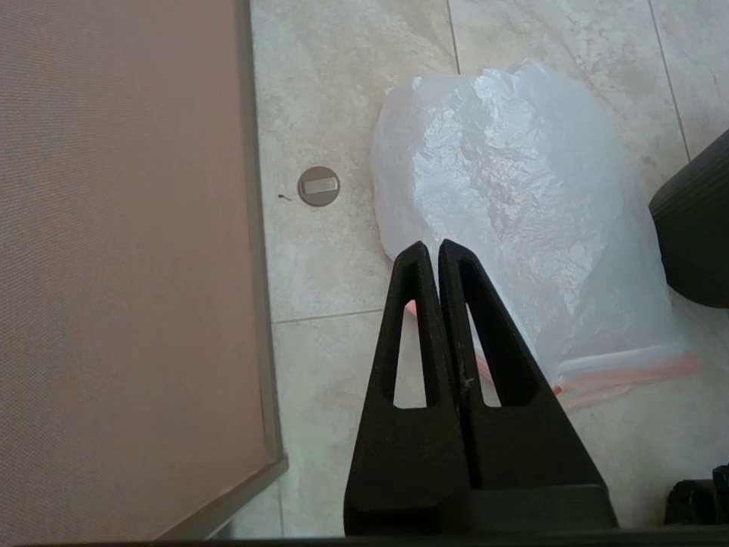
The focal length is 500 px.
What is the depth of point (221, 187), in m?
0.54
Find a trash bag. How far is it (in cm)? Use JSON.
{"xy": [506, 177], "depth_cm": 54.0}
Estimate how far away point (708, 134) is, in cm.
73.2
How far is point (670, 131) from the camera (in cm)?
73.2
